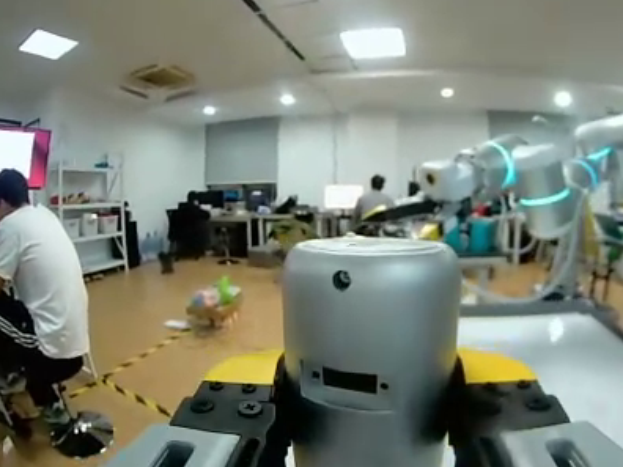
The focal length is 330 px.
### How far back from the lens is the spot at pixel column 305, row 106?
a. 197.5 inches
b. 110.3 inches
a.

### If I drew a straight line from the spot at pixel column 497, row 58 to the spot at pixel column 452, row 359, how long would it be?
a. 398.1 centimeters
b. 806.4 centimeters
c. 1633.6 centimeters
a.

